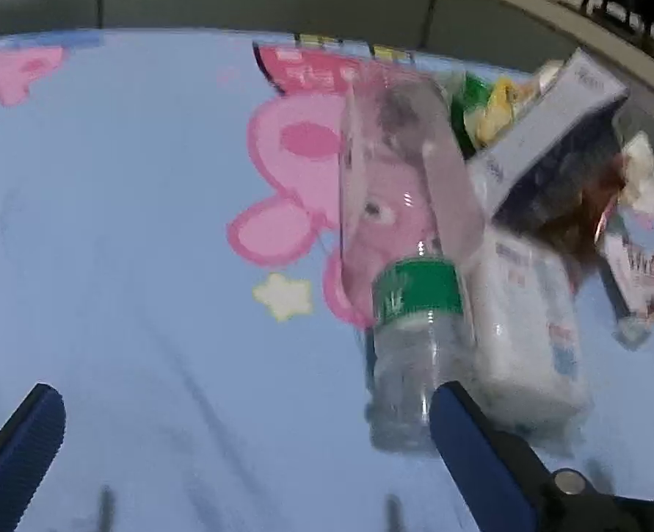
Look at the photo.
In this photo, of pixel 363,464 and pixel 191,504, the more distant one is pixel 363,464.
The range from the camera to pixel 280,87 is 36.2 centimeters.
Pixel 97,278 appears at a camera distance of 19.1 centimeters.
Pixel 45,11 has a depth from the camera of 51.6 centimeters.
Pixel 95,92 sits 30.6 centimeters from the camera.
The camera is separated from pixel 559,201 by 23.6 centimeters.
